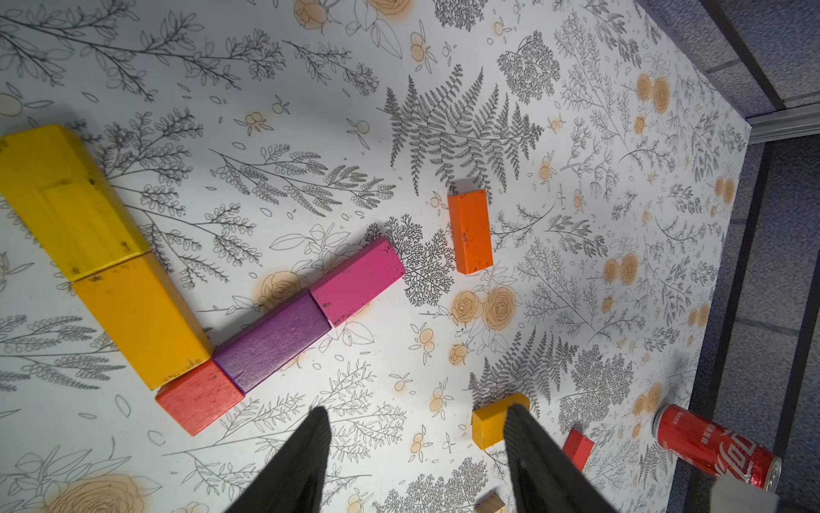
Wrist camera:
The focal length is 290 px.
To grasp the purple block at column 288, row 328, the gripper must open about 0.03 metres.
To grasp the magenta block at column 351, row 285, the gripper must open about 0.03 metres.
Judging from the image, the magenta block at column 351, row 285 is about 0.06 metres long.
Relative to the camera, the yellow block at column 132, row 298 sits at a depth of 0.14 metres.
